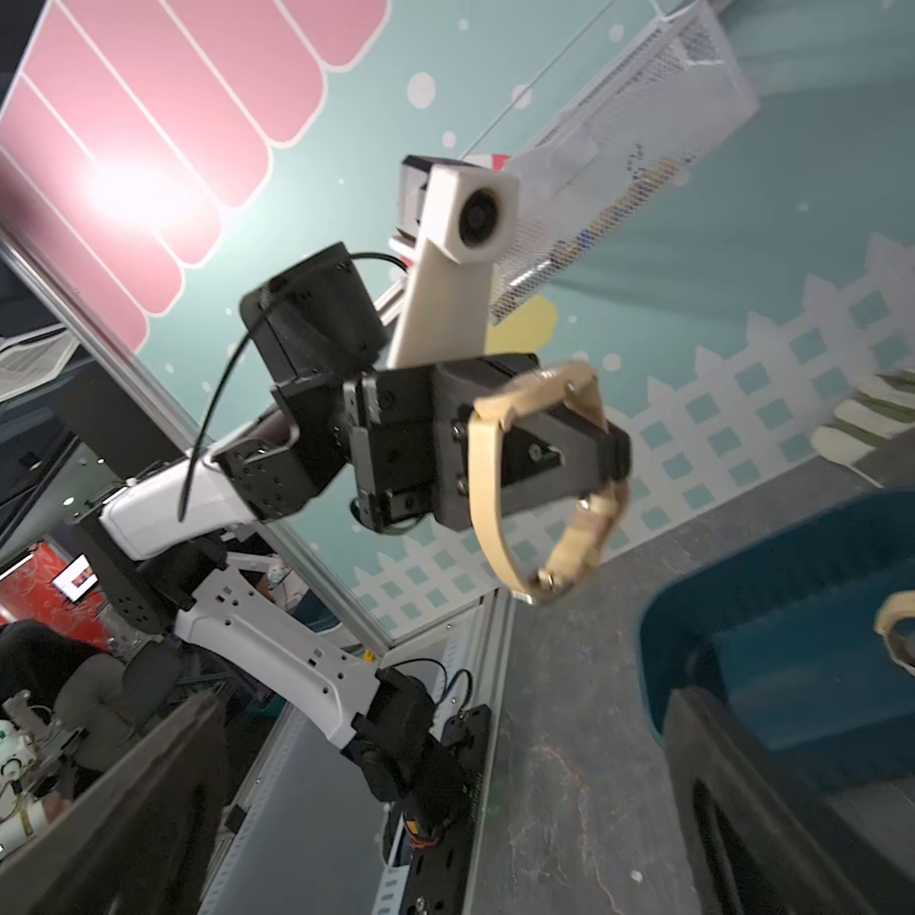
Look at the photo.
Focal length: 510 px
Question: Across and up/down, how far is the beige watch @ x=541, y=389 from where the TCP is pointing? I need it in cm. A rough figure will do.
Answer: 3 cm right / 2 cm up

Question: How much does the wrist need to advance for the fingertips to be even with the beige watch @ x=541, y=389? I need it in cm. A rough figure will do.
Answer: 10 cm

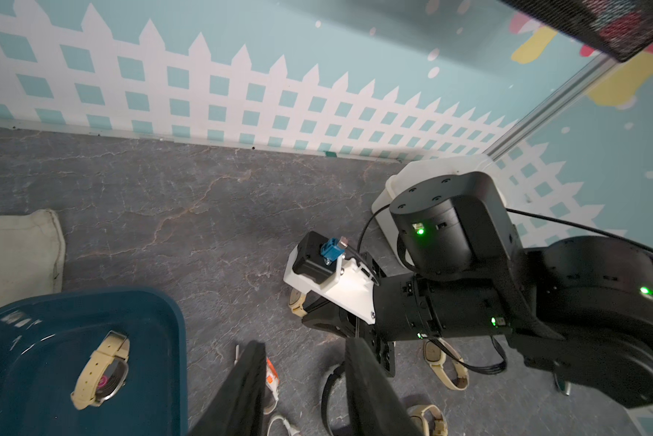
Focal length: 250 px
Question: Across and up/down, how far is the beige watch @ x=435, y=356 from where the TCP is pointing? I need it in cm. A rough figure will do.
Answer: 20 cm right / 26 cm down

Question: How much does the wrist need to advance for the fingertips to be even with the flexible strap @ x=115, y=345? I need it in cm. A rough figure will do.
Answer: 9 cm

